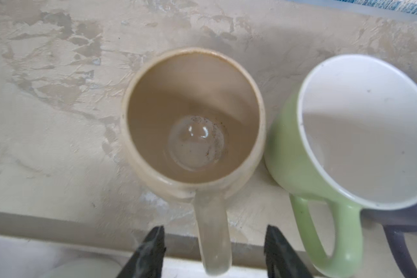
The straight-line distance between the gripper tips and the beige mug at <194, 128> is 13 cm.
